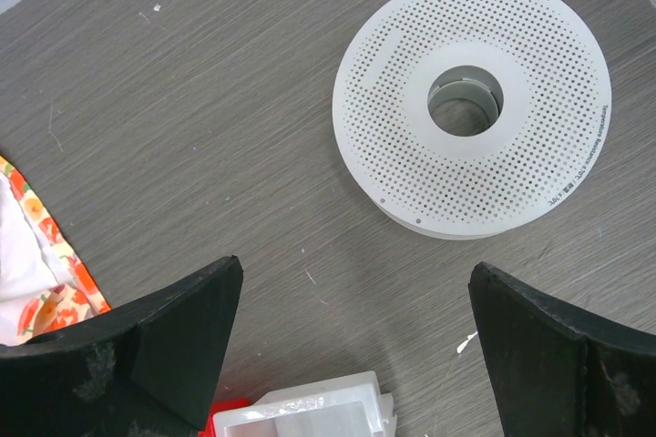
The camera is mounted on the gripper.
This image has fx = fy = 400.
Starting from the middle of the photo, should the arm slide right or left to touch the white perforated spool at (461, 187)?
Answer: right
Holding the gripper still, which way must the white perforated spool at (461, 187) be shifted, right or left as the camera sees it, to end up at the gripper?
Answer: left
